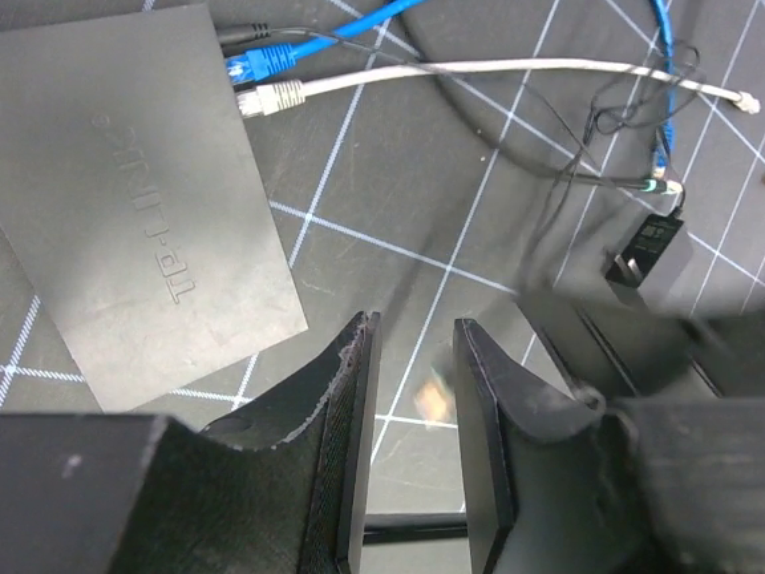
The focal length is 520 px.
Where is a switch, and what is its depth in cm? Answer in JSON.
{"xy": [146, 189], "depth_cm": 21.6}
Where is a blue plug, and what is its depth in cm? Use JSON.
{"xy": [259, 65], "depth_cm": 23.8}
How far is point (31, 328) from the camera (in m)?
0.228
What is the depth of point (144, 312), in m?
0.228
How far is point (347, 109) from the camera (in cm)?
28.2
